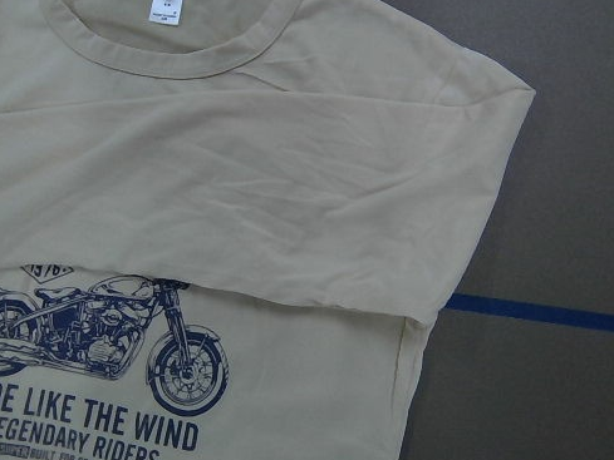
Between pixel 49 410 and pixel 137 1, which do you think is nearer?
pixel 49 410

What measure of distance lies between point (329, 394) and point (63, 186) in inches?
8.58

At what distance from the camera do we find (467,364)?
35.8 centimetres

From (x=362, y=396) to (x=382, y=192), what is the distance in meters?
0.126

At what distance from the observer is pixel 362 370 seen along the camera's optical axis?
35.7cm

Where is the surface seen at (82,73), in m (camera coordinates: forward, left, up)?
(0.391, 0.155, 0.108)

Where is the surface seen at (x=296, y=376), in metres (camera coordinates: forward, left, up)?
(0.357, 0.006, -0.090)

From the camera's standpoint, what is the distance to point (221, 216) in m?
0.370

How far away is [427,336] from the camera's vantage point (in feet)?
1.159

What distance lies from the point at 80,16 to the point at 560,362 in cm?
38.7

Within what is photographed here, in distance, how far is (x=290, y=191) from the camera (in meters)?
0.370

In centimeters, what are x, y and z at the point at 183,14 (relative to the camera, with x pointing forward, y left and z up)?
(39.3, 8.5, 14.9)

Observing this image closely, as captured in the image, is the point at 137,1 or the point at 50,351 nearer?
the point at 50,351

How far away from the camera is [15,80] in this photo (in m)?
0.392

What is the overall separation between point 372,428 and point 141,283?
0.168 m

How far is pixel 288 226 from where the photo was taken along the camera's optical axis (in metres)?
0.367

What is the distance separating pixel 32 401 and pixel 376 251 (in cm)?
23.8

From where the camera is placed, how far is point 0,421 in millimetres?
361

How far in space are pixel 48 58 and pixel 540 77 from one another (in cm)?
33.0

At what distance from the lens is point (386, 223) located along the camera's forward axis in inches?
14.32
